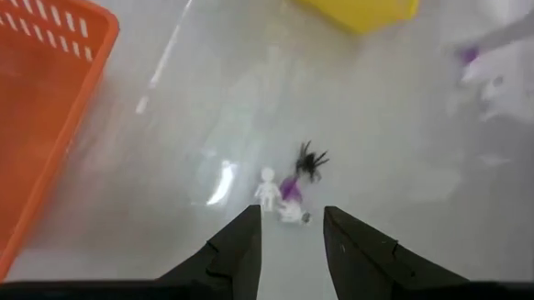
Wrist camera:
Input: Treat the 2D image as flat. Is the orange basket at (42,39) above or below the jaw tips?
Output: above
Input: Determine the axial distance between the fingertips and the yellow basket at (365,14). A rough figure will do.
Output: 19 cm
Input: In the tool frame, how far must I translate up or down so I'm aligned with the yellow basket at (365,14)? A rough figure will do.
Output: up by 9 cm
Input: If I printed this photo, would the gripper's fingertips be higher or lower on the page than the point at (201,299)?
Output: higher
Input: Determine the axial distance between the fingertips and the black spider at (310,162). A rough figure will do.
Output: 14 cm
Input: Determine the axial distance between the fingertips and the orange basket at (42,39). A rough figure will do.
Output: 10 cm
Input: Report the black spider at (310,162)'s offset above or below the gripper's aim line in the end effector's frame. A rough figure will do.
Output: down by 3 cm
